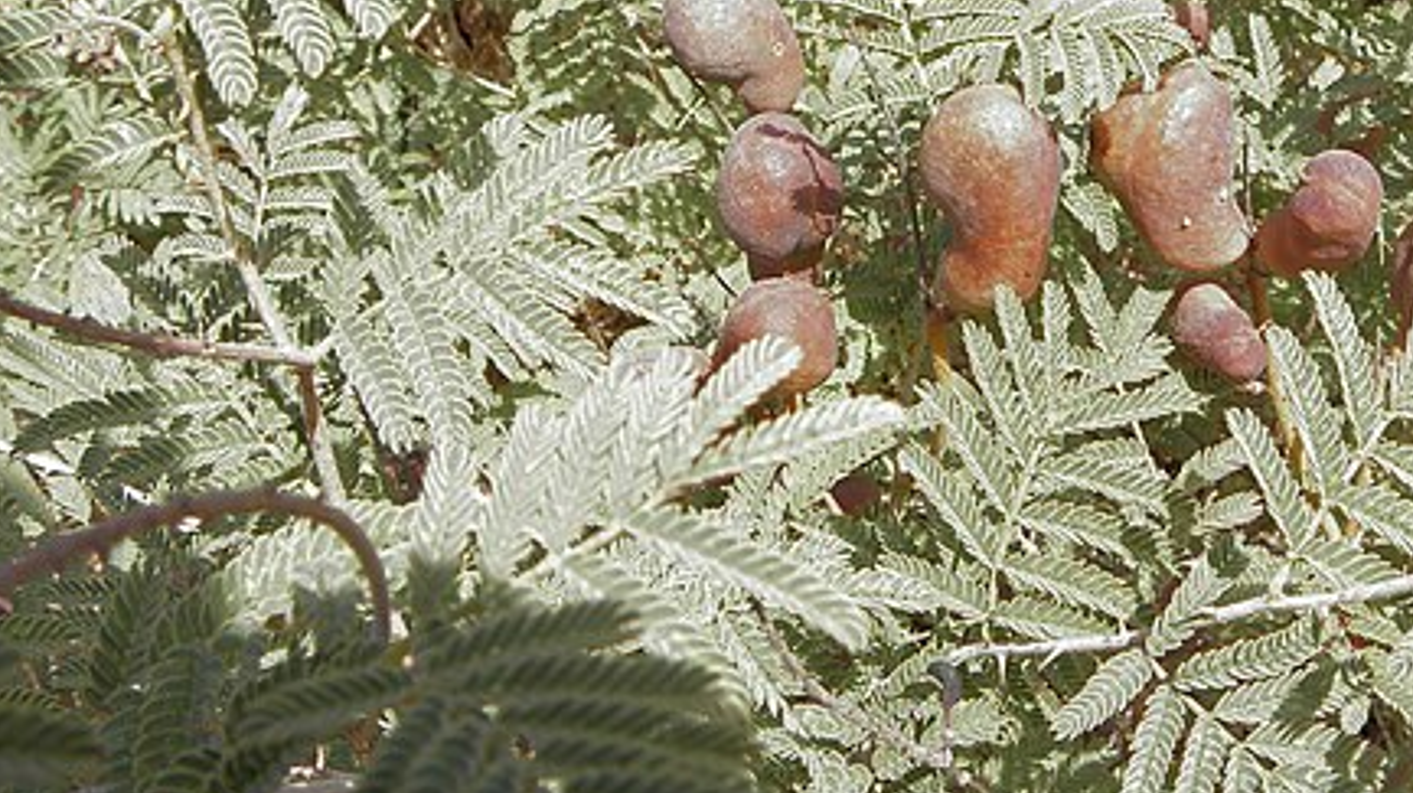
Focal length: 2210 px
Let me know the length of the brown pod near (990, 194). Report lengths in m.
Measured end to end, the brown pod near (990, 194) is approximately 0.028m.
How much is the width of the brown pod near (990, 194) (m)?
The breadth of the brown pod near (990, 194) is about 0.017m.
